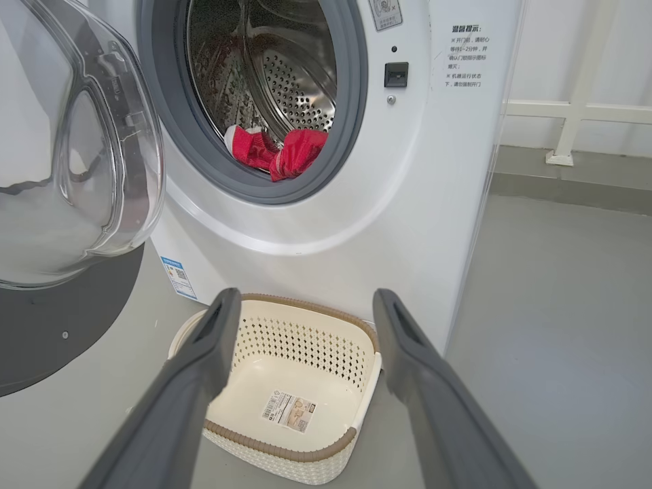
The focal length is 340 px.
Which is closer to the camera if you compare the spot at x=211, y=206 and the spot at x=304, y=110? spot at x=211, y=206
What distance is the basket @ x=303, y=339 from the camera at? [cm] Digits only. 57.4
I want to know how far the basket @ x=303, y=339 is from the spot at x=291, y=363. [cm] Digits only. 6.4
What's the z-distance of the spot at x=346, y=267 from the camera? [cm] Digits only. 47.0
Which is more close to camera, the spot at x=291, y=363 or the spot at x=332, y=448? spot at x=332, y=448
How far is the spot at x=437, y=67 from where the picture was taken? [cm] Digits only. 30.4
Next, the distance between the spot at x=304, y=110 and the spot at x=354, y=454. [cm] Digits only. 69.5
